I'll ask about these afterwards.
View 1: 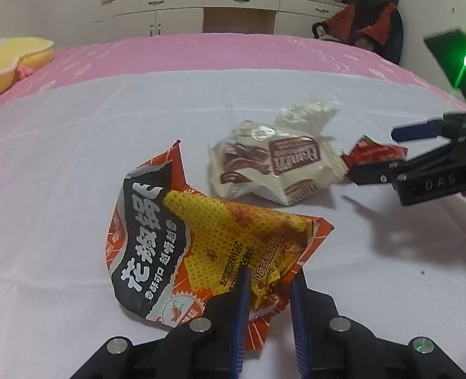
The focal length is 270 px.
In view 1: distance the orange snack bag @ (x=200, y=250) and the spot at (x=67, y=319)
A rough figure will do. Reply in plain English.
About 4 inches apart.
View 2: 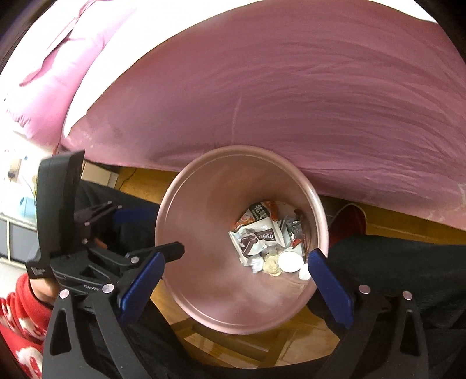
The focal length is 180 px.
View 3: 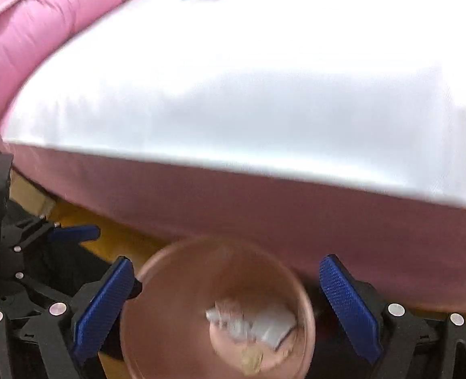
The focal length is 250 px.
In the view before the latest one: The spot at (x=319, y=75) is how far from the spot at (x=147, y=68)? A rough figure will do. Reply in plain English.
I get 4 inches.
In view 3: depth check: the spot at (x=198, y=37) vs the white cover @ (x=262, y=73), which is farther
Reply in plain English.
I'd go with the spot at (x=198, y=37).
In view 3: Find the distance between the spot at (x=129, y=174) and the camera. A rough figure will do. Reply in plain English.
The spot at (x=129, y=174) sits about 8 inches away.
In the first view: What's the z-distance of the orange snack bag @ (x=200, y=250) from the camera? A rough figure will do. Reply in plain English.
About 5 inches.
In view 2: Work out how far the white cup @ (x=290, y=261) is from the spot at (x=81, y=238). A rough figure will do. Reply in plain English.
They're about 11 inches apart.
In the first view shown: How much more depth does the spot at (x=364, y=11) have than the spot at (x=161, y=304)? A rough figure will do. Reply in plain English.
It's 59 inches farther away.
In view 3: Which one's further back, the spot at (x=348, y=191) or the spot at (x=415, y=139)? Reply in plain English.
The spot at (x=348, y=191) is further.
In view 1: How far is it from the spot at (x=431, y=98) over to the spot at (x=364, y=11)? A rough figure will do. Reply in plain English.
Straight line: 65 inches.
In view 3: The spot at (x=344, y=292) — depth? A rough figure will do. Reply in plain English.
About 3 inches.
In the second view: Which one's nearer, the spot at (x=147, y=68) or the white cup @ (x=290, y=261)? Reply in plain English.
The spot at (x=147, y=68) is closest.
